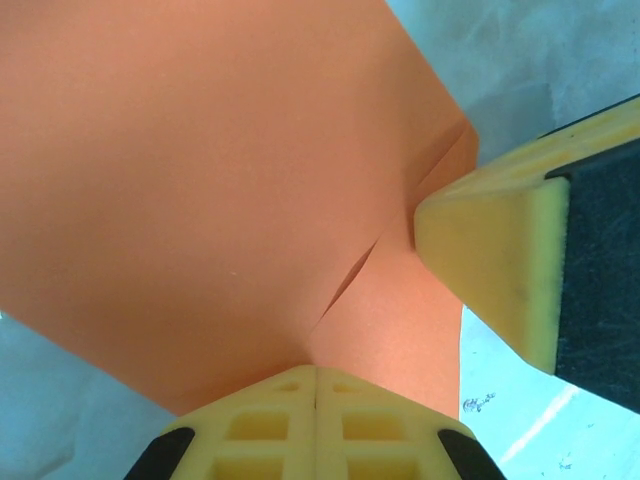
**Question:** How long would a straight line from point (222, 110) to point (48, 24) be?
1) 52 mm
2) 30 mm
3) 18 mm
4) 87 mm
**Answer:** 2

**Question:** How far is point (222, 110) from me, looking through this camera?
1) 76 mm
2) 121 mm
**Answer:** 1

**Question:** Need depth of point (278, 193) from the camera.
1) 147 mm
2) 83 mm
**Answer:** 2

**Question:** Can you tell how far point (48, 24) is from the camera?
1) 128 mm
2) 516 mm
3) 257 mm
4) 64 mm
**Answer:** 4

**Question:** Point (30, 136): less than 32 mm from camera?
1) No
2) Yes
**Answer:** 1

**Question:** Depth to point (42, 312), please.
1) 34 mm
2) 71 mm
**Answer:** 2

